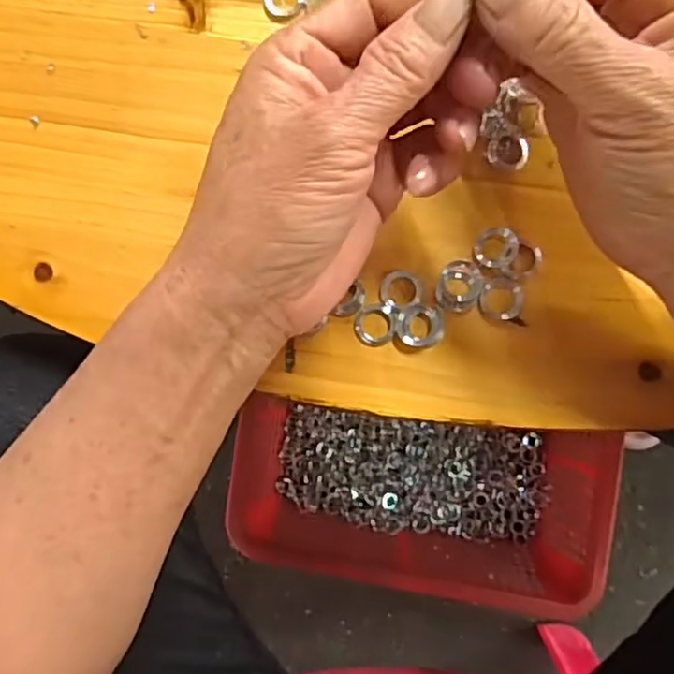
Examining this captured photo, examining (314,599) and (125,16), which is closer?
(125,16)

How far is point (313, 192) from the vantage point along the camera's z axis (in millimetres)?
186

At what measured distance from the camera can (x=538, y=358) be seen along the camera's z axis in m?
0.274

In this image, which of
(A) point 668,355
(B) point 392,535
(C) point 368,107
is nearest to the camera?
(C) point 368,107

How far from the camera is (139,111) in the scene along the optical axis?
0.930 ft

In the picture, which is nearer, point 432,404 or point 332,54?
point 332,54

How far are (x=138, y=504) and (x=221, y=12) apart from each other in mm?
209

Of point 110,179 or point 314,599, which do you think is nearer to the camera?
point 110,179

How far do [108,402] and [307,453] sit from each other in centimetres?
54.7

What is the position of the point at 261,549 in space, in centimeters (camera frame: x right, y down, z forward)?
(-7.7, 21.0, 65.6)

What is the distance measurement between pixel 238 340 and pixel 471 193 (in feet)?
0.410

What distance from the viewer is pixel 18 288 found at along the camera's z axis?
275mm

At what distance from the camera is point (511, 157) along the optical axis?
27.4cm

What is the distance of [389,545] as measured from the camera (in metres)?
0.712

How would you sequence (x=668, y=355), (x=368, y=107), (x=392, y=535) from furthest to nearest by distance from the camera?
1. (x=392, y=535)
2. (x=668, y=355)
3. (x=368, y=107)

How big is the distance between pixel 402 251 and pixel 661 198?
0.107m

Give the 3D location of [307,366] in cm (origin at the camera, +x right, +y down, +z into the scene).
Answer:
(-1.3, 1.2, 27.6)

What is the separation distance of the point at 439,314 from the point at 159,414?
0.122 m

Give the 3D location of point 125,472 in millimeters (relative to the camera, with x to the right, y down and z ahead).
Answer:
(-72, 46, 219)

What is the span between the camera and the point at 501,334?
0.276 meters

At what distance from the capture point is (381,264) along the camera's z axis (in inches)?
11.03

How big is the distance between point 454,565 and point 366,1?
0.611 m

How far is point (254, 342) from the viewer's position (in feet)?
0.709
